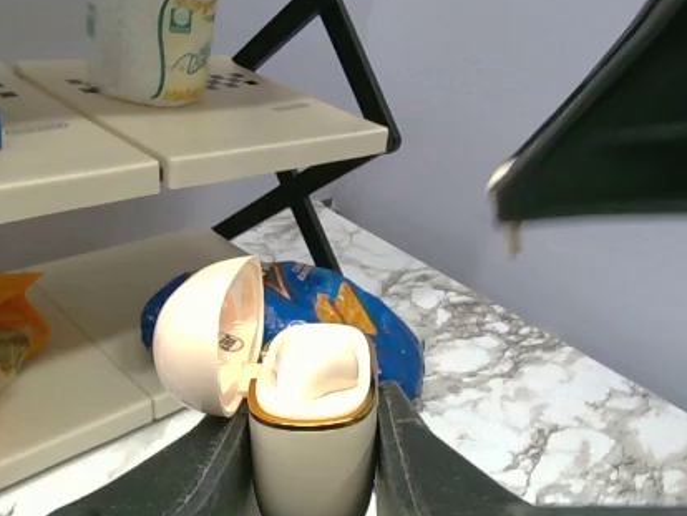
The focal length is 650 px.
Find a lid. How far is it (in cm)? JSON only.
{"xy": [208, 324], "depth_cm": 10.3}
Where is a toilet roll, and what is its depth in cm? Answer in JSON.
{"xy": [150, 29], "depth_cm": 50.6}
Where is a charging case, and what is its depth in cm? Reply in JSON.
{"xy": [307, 390], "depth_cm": 10.7}
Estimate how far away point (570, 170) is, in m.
0.20
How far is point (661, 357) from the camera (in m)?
0.76
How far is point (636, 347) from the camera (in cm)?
78.1
